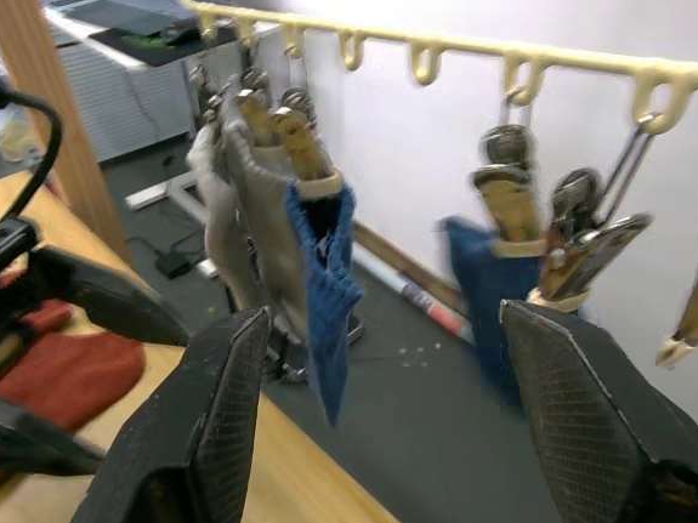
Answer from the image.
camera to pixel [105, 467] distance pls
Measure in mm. Depth: 61 mm.
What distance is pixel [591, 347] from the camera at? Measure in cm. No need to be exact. Roughly 8 cm.
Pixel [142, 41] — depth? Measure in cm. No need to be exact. It's 102 cm away.
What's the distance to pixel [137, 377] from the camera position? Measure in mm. It's 363 mm away.
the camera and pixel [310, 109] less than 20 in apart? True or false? True
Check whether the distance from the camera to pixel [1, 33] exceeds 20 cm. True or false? True
